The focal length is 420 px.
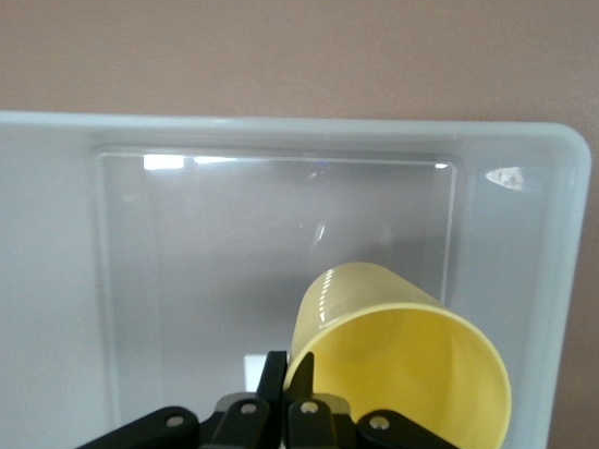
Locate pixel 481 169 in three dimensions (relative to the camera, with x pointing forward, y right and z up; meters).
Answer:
(0.241, 0.106, 0.032)

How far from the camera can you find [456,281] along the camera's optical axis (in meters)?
0.25

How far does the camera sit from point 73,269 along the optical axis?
24.8 cm

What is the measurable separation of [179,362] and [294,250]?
10.6 centimetres

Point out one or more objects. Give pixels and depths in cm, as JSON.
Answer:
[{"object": "glossy yellow plastic cup", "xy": [405, 364], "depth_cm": 20.2}]

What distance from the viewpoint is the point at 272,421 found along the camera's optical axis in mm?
123

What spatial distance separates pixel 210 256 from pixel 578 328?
231 mm

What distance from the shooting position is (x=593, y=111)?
0.758ft

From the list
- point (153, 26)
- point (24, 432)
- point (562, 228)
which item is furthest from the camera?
point (153, 26)

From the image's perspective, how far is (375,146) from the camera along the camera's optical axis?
9.50 inches

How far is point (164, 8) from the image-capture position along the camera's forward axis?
0.783ft

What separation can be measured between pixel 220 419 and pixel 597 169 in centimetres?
24.3

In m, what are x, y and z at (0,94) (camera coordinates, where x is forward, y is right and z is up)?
(0.252, -0.174, 0.076)

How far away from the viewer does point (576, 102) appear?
23.1 centimetres

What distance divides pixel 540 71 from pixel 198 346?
10.23 inches

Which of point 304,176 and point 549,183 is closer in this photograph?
point 549,183

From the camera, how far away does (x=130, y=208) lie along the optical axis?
0.847 feet

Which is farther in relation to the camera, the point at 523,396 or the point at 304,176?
the point at 304,176
